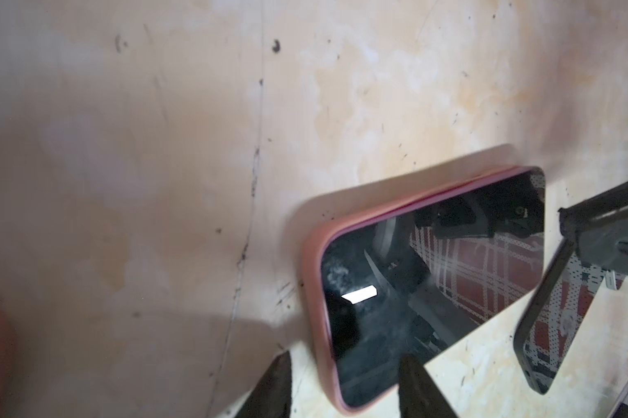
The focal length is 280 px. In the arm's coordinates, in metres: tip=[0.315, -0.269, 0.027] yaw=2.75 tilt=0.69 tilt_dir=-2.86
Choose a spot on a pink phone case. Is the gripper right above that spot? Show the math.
Pink phone case: pixel (313, 294)
Spot straight below the gripper: (328, 358)
Error right in the picture ≈ -0.004 m
Error up in the picture ≈ 0.023 m
Picture right, in the arm's axes = (cos(yaw), sin(yaw)) = (cos(2.75), sin(2.75)) = (-0.924, 0.382)
Picture up, in the arm's axes = (-sin(yaw), cos(yaw)) = (-0.382, -0.924)
Move = error right · picture right + error up · picture up = -0.004 · (-0.924, 0.382) + 0.023 · (-0.382, -0.924) = (-0.005, -0.023) m
Target = tip + move = (0.315, -0.269) + (-0.005, -0.023) = (0.310, -0.292) m
Distance to move = √((-0.005)² + (-0.023)²) = 0.024 m
Lined up (within 0.02 m)? 0.024 ≥ 0.02, so no
